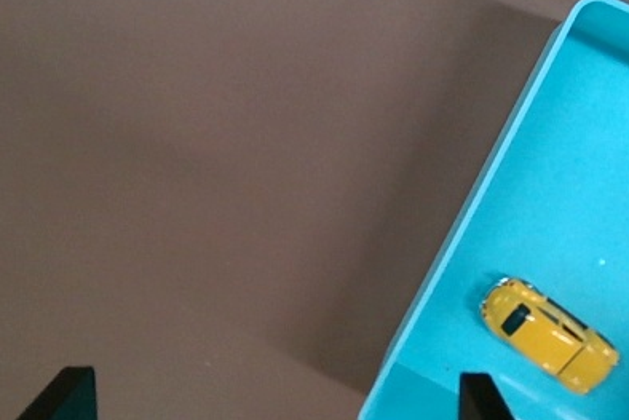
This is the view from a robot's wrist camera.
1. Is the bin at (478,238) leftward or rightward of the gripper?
Right
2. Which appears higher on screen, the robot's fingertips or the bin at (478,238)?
The bin at (478,238)
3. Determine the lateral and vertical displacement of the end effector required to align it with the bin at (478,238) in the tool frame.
Right by 5.4 inches, down by 1.6 inches
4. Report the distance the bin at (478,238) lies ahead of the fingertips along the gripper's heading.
12.6 inches
